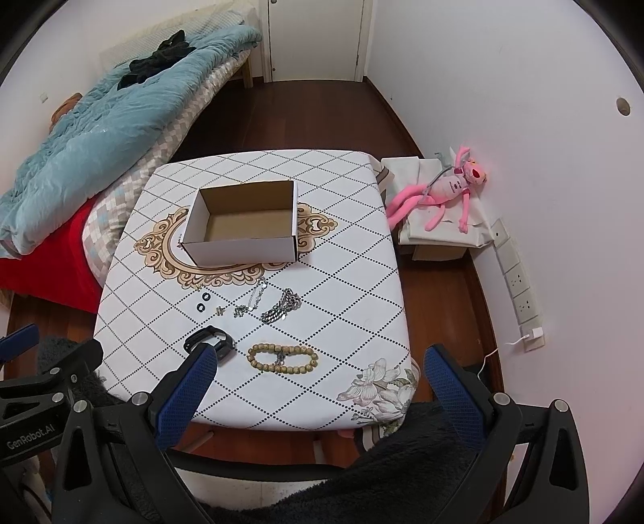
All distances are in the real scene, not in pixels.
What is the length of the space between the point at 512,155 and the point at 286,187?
0.70 meters

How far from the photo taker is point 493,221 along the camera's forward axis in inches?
27.06

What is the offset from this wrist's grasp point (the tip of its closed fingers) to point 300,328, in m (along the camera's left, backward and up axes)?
(0.029, -0.221, -0.042)

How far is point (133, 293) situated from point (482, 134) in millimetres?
1101

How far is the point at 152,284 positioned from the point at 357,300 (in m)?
0.35

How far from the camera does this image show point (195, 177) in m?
0.49

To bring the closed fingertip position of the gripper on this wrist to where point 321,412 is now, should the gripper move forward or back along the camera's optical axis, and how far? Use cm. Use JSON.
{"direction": "forward", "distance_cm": 16.7}

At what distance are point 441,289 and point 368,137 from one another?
1022mm

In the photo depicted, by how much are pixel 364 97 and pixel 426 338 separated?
1892 mm

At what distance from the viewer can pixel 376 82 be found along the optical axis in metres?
1.57

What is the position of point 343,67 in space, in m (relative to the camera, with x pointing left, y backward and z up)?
(-0.214, -1.687, 1.882)

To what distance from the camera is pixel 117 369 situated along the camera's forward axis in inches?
11.55

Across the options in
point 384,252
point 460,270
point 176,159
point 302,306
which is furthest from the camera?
point 176,159

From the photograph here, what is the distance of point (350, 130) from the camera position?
1.37 m

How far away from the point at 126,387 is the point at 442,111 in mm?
1387

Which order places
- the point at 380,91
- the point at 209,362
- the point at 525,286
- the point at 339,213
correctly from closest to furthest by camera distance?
the point at 209,362 → the point at 339,213 → the point at 525,286 → the point at 380,91

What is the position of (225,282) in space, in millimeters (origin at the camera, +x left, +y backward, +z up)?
(152, -379, -14)

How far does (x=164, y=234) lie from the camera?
419mm

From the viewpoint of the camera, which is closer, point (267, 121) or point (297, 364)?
point (297, 364)

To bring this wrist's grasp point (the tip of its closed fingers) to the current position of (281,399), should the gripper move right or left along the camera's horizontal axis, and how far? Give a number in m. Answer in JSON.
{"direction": "left", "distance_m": 0.054}

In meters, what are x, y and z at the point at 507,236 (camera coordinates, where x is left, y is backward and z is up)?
(-0.604, -0.628, 0.122)

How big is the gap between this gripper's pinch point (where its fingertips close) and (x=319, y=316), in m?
0.23

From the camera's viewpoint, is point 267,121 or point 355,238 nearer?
point 355,238

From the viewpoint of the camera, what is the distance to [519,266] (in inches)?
22.97

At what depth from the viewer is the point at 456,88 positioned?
0.69m

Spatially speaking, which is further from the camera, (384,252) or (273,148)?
(273,148)

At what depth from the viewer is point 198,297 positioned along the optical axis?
364 millimetres
